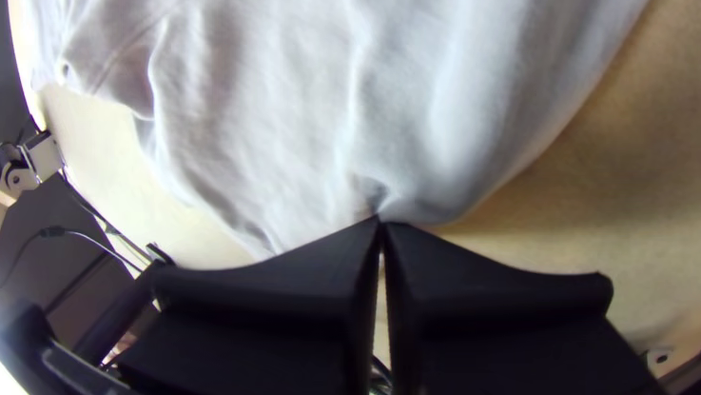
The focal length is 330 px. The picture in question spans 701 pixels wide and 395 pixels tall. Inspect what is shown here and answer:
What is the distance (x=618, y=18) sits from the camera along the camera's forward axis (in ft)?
0.148

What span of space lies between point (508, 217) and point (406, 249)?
0.134 feet

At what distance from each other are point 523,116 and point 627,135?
0.103 feet

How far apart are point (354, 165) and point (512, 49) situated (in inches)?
2.24

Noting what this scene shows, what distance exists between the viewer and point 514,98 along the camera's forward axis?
6.6 centimetres

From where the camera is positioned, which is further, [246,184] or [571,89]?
[246,184]

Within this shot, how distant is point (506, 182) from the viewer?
8.5cm

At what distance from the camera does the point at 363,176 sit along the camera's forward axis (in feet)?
0.329

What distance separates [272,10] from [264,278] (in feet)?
0.242

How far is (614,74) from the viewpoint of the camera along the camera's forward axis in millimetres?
55

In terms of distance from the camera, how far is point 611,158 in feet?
0.221

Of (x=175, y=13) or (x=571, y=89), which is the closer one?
(x=571, y=89)

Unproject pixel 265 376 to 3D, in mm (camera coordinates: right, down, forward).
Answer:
(-11, 22, 35)

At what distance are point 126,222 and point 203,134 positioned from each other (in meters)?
0.255

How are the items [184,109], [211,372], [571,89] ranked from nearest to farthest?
1. [211,372]
2. [571,89]
3. [184,109]

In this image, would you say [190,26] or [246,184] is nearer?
[190,26]

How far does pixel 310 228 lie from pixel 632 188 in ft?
0.377

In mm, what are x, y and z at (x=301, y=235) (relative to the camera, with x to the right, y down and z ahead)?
(-20, 16, 136)

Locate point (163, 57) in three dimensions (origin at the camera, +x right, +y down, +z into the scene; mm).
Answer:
(-72, -48, 99)

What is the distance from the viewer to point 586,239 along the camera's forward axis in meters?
0.086

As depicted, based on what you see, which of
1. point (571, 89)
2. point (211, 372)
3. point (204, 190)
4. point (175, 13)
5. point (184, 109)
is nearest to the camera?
point (211, 372)

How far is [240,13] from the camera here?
8.5 cm

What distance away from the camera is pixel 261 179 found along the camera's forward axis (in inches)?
4.97
